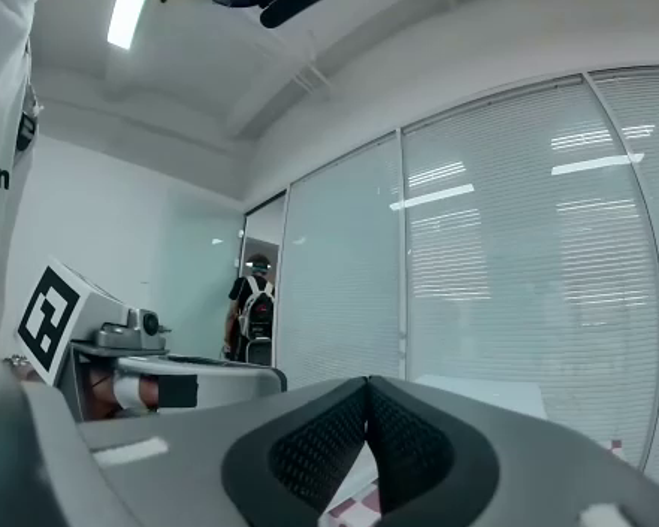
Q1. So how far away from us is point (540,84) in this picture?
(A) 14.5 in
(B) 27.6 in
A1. B

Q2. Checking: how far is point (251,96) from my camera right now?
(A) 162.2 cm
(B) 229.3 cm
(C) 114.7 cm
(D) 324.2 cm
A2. B

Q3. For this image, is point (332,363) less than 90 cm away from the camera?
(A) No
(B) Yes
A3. A

